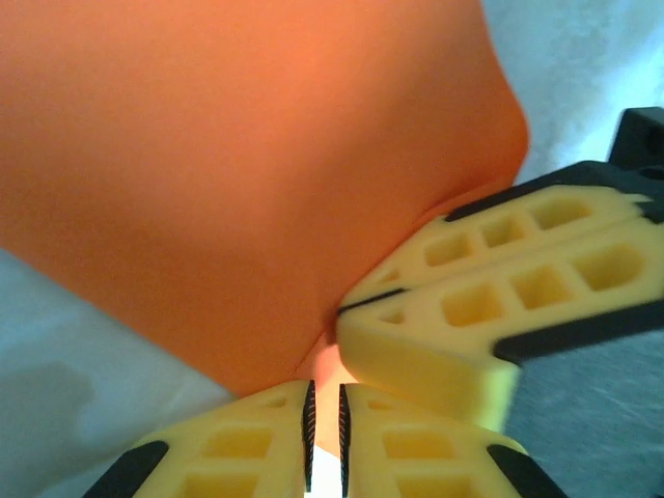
The spot at (544, 187) nearer to the lens than the spot at (109, 325)? Answer: nope
Which object lies further away from the lens, the spot at (238, 301) or the spot at (438, 250)? Answer: the spot at (438, 250)
Is the spot at (513, 321) or is the spot at (642, 123) the farther one from the camera? Answer: the spot at (642, 123)
What is the depth value of the spot at (136, 283)? Answer: 6.3 centimetres
